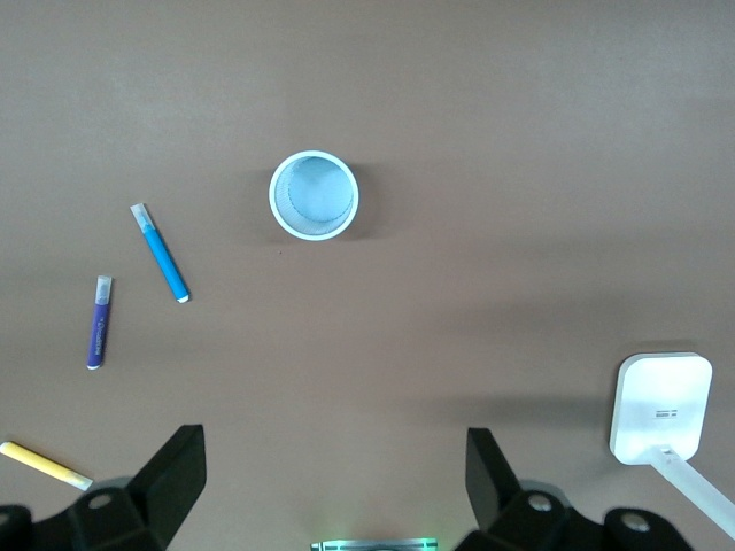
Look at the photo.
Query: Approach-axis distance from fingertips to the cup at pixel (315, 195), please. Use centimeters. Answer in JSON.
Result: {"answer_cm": 39.1}
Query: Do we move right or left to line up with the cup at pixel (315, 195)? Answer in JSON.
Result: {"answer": "left"}
